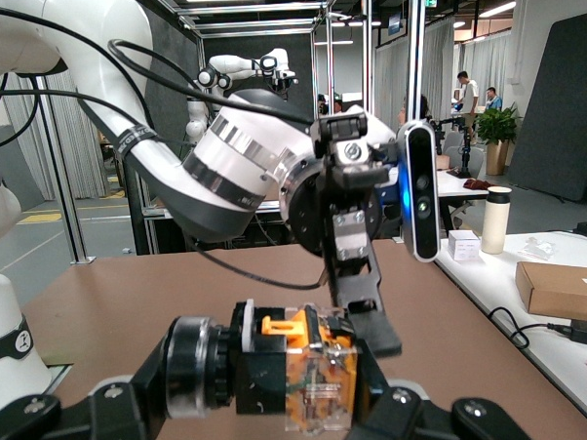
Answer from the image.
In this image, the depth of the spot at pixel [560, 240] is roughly 126.3 centimeters.
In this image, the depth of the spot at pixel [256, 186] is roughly 36.2 centimeters.
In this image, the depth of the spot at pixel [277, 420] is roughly 62.2 centimeters.
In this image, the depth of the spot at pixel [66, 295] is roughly 106.9 centimeters.
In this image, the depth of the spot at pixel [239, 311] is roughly 14.3 centimeters.
